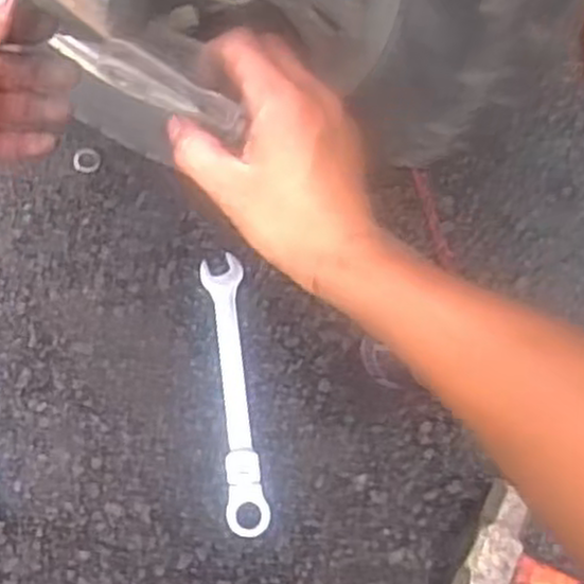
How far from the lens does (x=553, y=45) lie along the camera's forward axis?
0.779 meters

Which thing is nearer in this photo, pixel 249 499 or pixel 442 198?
pixel 249 499

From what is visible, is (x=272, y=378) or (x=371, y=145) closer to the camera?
(x=371, y=145)

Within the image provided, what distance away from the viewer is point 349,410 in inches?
27.73

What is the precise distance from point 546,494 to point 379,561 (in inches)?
15.92

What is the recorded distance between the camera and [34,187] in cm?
72.2

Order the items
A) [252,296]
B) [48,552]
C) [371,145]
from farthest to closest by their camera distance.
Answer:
[252,296] → [48,552] → [371,145]

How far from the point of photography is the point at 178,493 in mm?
671

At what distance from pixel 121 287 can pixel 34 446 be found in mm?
160

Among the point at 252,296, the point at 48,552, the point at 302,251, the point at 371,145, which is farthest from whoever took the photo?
the point at 252,296

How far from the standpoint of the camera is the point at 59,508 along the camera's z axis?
2.167ft

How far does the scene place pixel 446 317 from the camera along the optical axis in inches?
13.52

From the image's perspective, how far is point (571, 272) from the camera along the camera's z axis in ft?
2.473

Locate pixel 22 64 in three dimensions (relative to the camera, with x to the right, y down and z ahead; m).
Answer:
(-0.153, -0.128, 0.440)

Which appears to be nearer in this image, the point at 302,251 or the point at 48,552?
the point at 302,251

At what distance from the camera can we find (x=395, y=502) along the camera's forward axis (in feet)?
2.260

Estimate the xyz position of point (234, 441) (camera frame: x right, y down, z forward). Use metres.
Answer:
(-0.050, 0.129, 0.678)

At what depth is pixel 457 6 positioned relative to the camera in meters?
0.402

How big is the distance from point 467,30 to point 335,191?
0.340 ft

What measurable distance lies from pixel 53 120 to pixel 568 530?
33.5 cm

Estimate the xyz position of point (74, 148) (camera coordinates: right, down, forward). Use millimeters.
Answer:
(-206, -135, 740)

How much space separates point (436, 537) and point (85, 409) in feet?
1.050

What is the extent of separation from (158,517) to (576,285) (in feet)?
1.395
